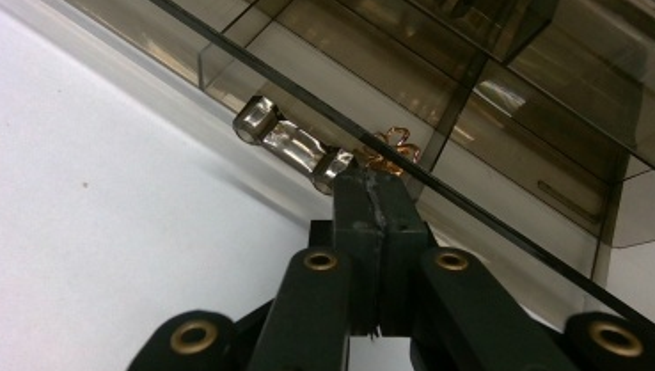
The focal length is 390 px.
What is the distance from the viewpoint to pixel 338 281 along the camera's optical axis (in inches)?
2.51

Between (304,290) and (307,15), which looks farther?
(307,15)

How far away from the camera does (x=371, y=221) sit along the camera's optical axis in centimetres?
7.7

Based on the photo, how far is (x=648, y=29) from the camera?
0.09 m

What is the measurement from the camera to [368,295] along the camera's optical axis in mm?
77

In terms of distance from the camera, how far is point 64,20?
120mm

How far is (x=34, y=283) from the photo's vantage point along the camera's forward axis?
0.09 metres

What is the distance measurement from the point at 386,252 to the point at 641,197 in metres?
0.12

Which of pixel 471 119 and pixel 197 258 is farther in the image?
pixel 471 119

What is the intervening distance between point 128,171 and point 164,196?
0.01 meters

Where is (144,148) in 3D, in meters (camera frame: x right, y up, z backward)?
(-0.053, 0.011, -0.113)

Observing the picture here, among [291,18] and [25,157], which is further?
[291,18]

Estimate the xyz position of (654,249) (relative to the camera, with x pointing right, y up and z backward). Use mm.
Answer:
(102, -20, -119)

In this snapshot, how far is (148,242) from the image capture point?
0.10 metres

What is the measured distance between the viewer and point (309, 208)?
11.4 cm

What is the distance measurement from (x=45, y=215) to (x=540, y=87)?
139 mm

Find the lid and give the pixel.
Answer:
(489, 78)

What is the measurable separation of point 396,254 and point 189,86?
8.8 cm
